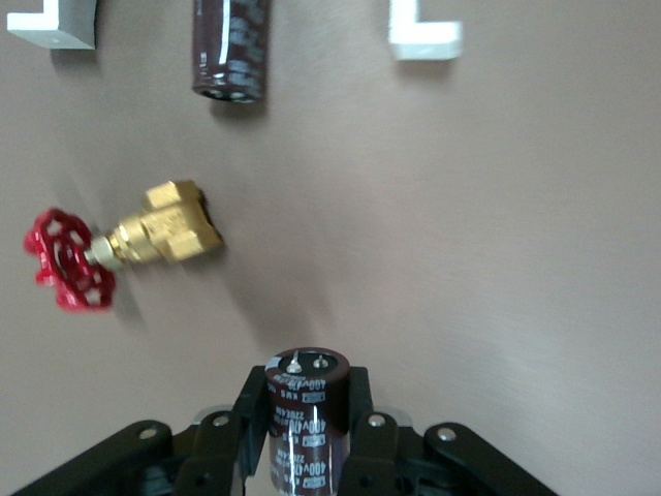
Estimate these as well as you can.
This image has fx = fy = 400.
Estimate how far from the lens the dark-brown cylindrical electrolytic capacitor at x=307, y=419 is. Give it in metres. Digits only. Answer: 0.137
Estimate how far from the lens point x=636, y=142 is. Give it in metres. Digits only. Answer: 0.179
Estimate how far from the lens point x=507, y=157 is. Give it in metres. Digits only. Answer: 0.185
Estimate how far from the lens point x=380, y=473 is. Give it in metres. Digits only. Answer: 0.088
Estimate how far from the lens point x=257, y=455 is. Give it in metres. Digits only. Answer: 0.133
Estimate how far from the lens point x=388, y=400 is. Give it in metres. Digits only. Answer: 0.209
